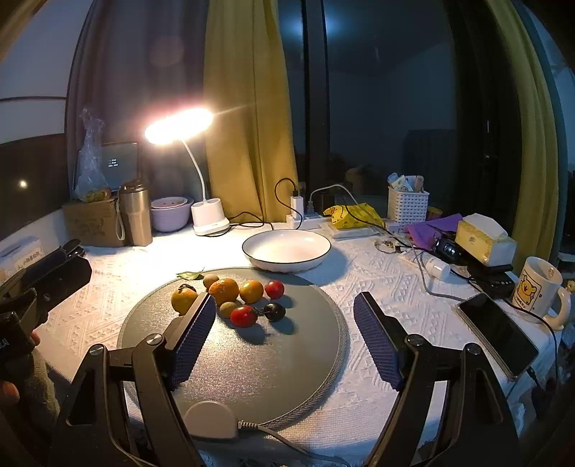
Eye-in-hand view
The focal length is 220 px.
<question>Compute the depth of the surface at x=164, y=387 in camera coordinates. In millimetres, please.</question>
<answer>approximately 47 millimetres</answer>
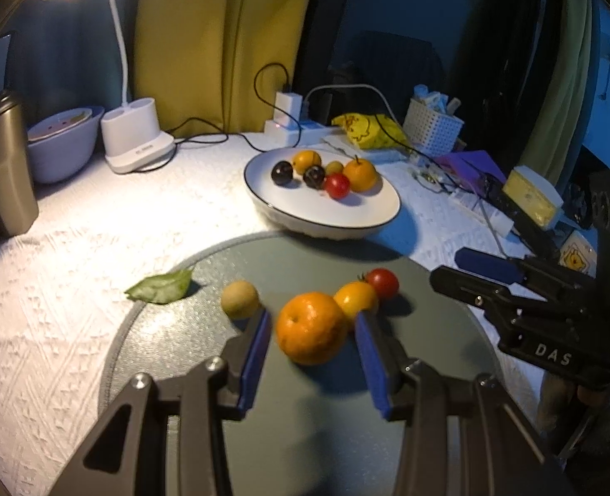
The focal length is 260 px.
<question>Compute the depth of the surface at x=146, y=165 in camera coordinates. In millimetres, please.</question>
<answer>approximately 293 millimetres</answer>
